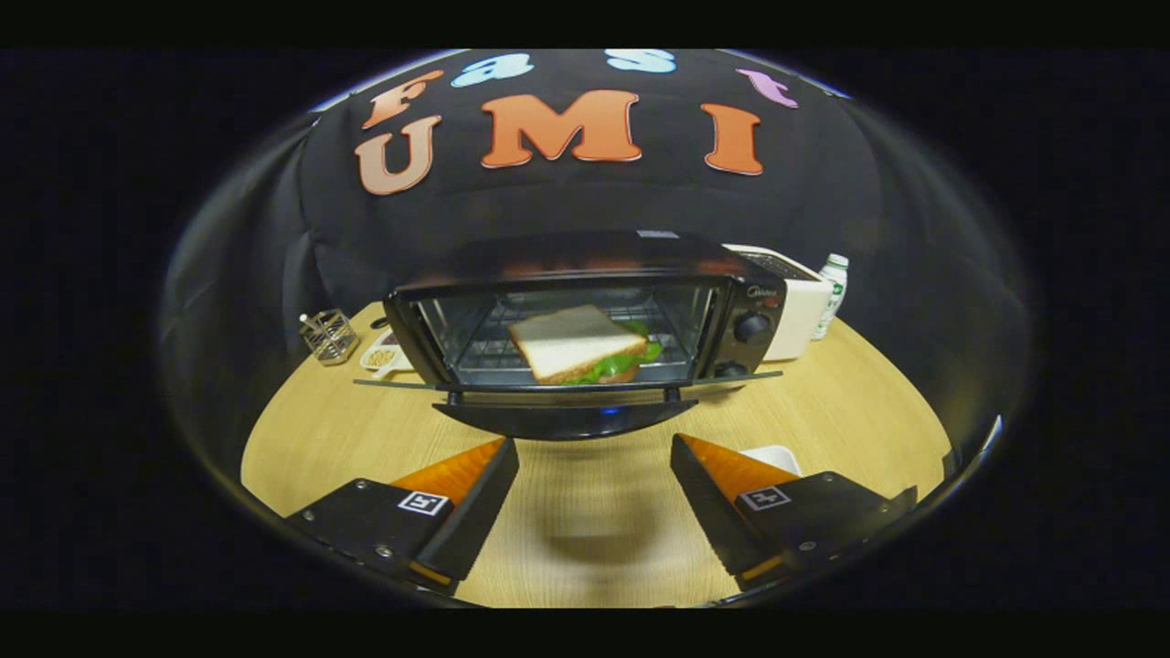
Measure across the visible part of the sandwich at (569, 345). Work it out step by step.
Physical span ~ 13.4 cm
Opposite edges: (517, 348), (652, 341)
Span in pixels = sqrt((652 - 517)**2 + (348 - 341)**2) = 135 px
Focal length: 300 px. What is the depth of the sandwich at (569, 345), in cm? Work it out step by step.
Distance from the camera = focal length * physical span / span in pixels = 300 * 13.4 / 135 = 29.8 cm
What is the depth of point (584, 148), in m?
0.487
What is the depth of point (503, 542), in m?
0.199
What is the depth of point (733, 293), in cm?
23.0
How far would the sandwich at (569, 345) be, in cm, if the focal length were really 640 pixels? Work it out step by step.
Distance from the camera = focal length * physical span / span in pixels = 640 * 13.4 / 135 = 63.5 cm
